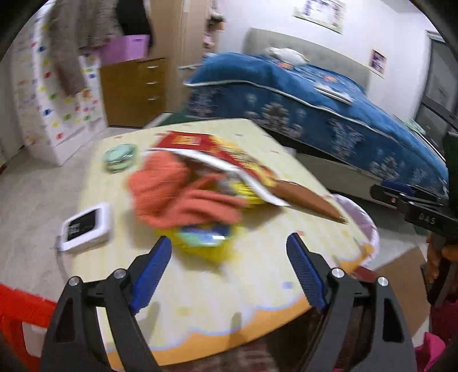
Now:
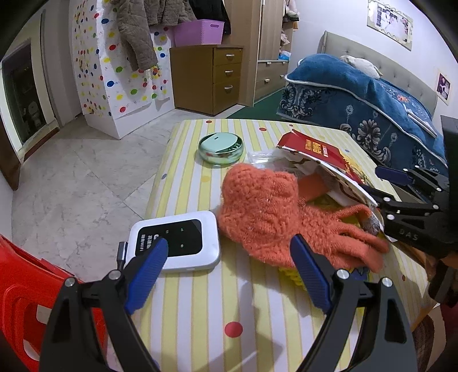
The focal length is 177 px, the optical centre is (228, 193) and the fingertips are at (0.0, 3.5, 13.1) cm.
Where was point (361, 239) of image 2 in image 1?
[209, 199]
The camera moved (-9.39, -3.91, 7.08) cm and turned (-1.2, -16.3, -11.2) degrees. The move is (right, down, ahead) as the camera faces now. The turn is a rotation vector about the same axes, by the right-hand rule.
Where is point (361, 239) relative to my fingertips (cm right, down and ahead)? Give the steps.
Same point in image 1: (209, 199)
Lens distortion: too large to triangulate
Depth ≈ 11.6 cm
Right of the camera ≈ 11.4 cm
Down from the camera ≈ 4.0 cm
From the fingertips = (right, down, depth) - fingertips = (11.4, 4.0, 11.6) - (0.0, 3.5, 13.1) = (11.4, 0.5, -1.5) cm
Would the fingertips close on that exact spot? no
